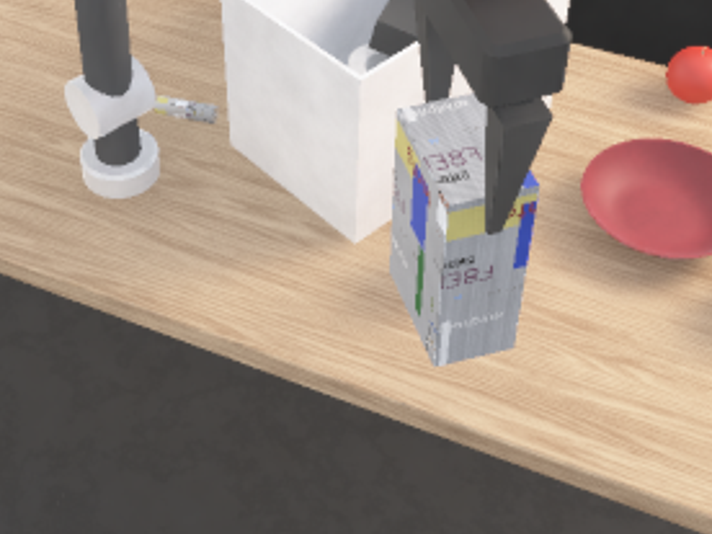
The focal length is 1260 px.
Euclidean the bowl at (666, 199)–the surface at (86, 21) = 0.6m.
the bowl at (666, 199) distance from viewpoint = 1.3m.
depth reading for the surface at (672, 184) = 1.4m.
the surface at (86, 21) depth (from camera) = 1.2m.
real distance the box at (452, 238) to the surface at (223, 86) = 0.7m.
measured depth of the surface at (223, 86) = 1.5m.
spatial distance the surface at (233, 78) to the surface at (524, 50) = 0.7m.
